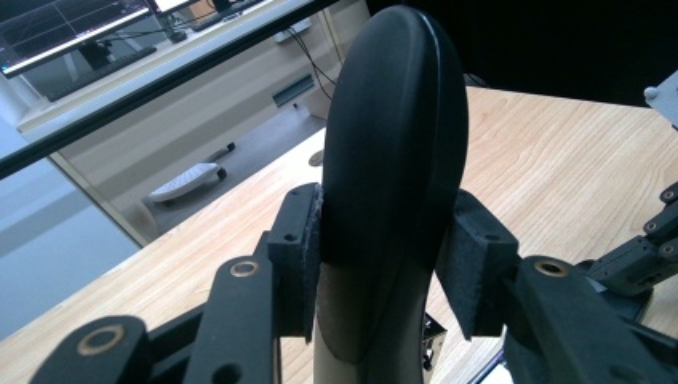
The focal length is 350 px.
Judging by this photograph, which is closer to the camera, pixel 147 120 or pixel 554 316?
pixel 554 316

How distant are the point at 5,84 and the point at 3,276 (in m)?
0.702

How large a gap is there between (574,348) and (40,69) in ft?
7.009

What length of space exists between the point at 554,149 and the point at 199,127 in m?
1.361

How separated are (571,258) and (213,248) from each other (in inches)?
15.61

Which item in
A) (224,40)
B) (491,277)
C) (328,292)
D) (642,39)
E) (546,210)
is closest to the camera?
(491,277)

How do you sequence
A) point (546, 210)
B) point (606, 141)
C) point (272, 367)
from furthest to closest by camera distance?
point (606, 141) > point (546, 210) > point (272, 367)

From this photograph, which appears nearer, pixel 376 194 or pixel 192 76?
pixel 376 194

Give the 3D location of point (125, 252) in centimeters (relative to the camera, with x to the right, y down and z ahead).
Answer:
(-84.7, 23.9, 136.4)

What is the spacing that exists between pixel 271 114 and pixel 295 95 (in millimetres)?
144

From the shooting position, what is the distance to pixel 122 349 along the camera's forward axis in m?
0.051

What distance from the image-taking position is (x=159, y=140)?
53.45 inches

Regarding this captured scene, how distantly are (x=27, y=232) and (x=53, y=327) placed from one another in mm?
983

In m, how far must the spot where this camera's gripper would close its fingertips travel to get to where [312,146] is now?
0.481

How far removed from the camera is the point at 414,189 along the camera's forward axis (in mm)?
78

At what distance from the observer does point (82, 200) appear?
1.225m

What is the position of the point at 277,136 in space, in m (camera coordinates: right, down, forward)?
(-0.384, -0.338, 2.147)

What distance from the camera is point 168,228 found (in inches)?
69.01

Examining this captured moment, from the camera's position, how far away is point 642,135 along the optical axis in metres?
0.350

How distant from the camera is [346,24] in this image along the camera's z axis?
1.586m

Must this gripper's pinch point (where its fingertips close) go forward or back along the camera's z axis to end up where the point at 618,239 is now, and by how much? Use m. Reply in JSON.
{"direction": "forward", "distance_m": 0.162}

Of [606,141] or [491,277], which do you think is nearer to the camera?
[491,277]

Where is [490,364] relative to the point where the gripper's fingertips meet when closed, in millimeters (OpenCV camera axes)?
(90, 106, 114)

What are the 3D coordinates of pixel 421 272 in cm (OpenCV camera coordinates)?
(2.1, 2.0, 8.7)

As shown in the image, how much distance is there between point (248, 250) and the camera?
429mm

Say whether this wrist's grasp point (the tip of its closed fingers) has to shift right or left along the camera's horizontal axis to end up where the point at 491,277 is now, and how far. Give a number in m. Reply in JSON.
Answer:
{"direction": "right", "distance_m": 0.023}

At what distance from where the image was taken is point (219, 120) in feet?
4.861
